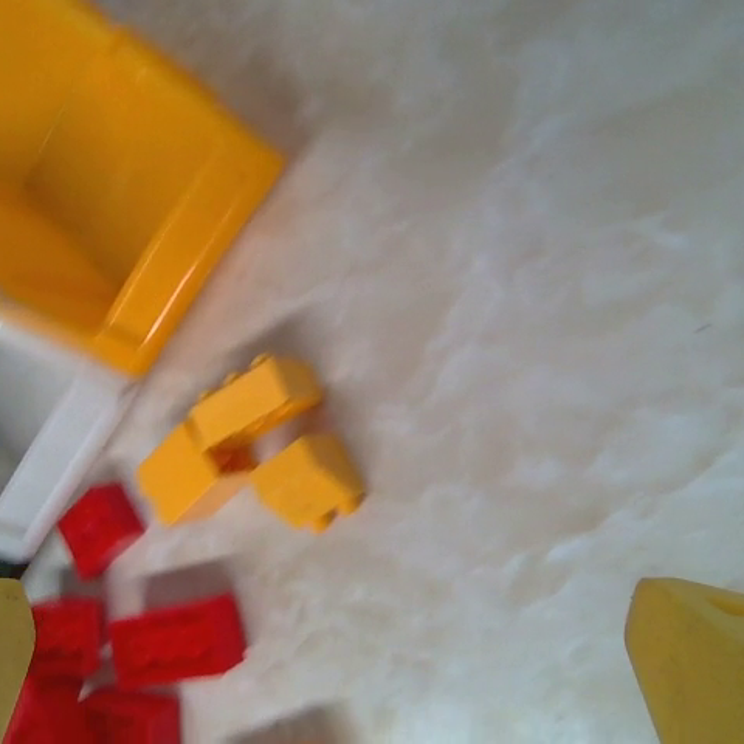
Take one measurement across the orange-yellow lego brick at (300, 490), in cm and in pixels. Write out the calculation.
Real size ~ 3.9 cm
Opposite edges: (270, 509), (349, 460)
Size in pixels = sqrt((349 - 270)**2 + (509 - 460)**2) = 93 px
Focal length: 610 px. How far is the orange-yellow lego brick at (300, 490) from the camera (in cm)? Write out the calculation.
Distance = focal length * real size / size in pixels = 610 * 3.9 / 93 = 25.6 cm
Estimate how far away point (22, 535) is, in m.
0.31
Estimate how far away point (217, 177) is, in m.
0.25
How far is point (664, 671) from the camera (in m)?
0.09
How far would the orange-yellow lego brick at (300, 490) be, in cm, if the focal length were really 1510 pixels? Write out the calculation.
Distance = focal length * real size / size in pixels = 1510 * 3.9 / 93 = 63.3 cm
